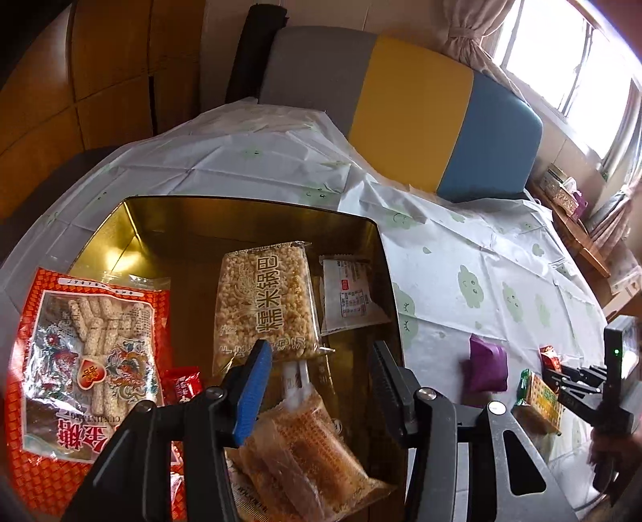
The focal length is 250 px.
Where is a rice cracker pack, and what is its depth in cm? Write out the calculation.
Pixel: (267, 301)
Endpoints: (214, 312), (314, 302)
Apparent size = sqrt((314 - 214)^2 + (312 - 302)^2) = 100 px
Real size ≈ 7.4 cm
Depth = focal length * real size / apparent size = 250 * 7.4 / 100 = 18.5 cm
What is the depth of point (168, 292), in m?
0.198
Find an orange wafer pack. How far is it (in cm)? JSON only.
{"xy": [305, 454], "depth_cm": 11.0}
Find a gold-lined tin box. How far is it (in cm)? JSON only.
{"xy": [249, 217], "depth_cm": 22.9}
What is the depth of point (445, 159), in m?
0.729
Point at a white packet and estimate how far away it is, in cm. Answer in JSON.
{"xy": [351, 295], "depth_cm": 19.2}
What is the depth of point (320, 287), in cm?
20.7
